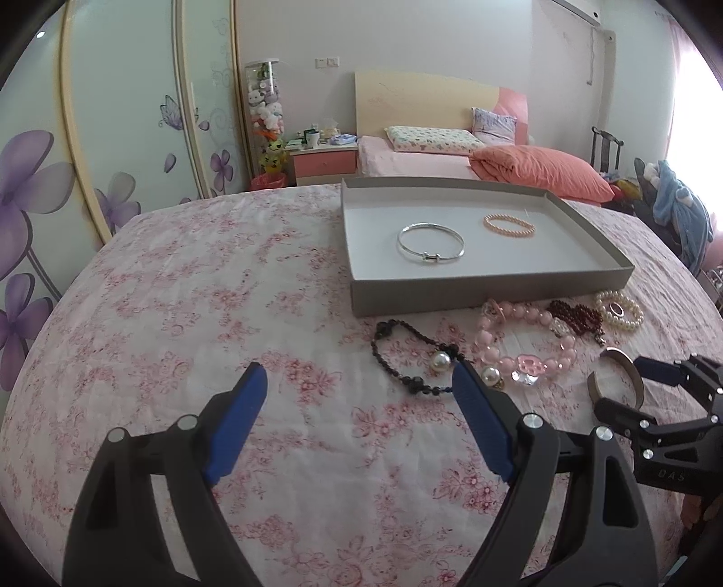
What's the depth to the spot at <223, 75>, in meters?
1.273m
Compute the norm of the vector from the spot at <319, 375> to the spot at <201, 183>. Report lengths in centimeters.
153.9cm
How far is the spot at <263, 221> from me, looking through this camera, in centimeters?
32.7cm
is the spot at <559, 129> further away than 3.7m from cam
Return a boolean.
False
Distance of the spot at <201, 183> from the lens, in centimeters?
126.4cm
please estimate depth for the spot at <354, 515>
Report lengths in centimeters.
10.6cm
